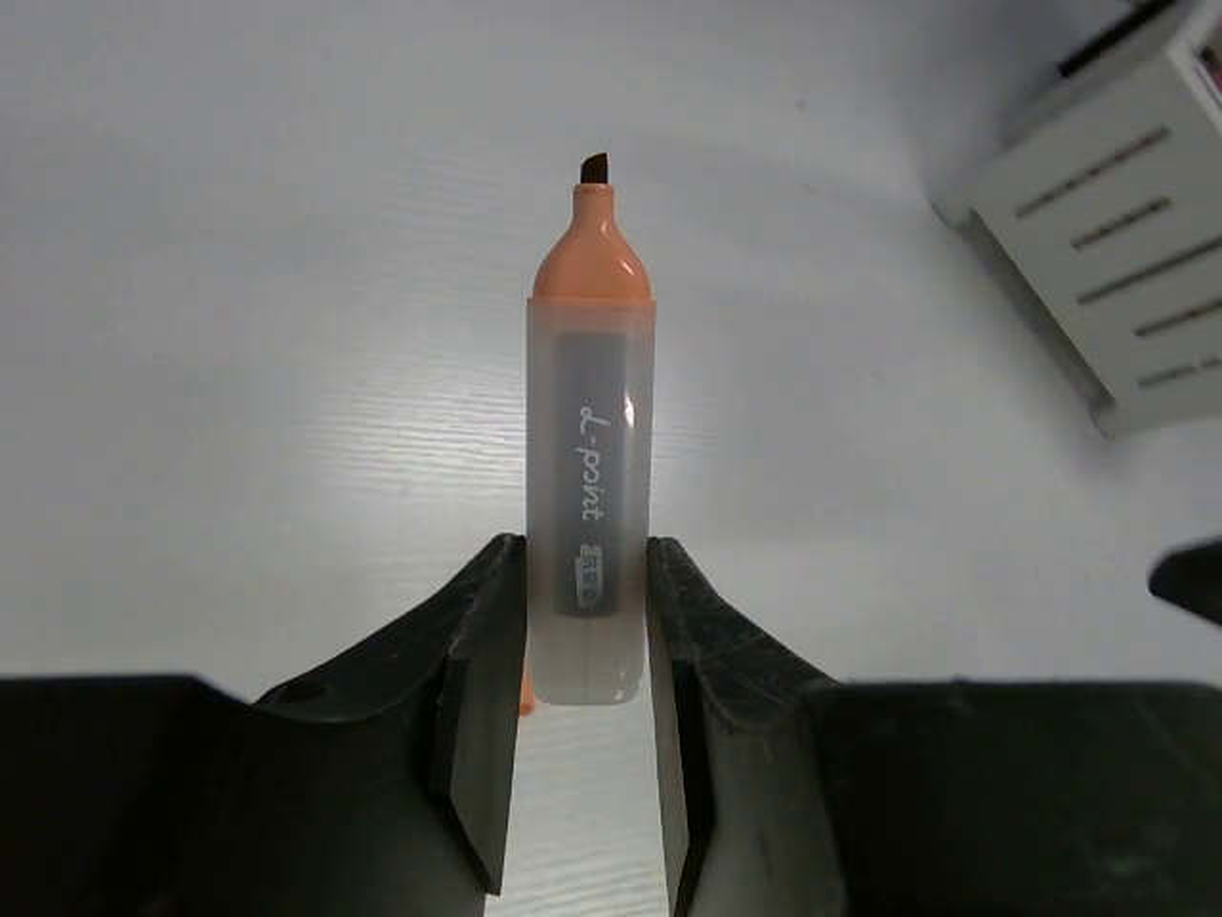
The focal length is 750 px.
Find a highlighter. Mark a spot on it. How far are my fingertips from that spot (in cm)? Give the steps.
Where the fingertips would meet: pixel (587, 551), depth ≈ 14.9 cm
Highlighter: pixel (592, 304), depth ≈ 12.6 cm
Forward = object depth - fingertip depth = 12.6 - 14.9 = -2.3 cm
Right of the fingertips ≈ 0.2 cm
Down from the fingertips ≈ -4.4 cm
Distance = √(forward² + right² + down²) = √((-2.3)² + 0.2² + (-4.4)²) = 5.0 cm
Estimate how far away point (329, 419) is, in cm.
25.6
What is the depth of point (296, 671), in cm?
23.4
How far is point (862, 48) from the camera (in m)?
0.433
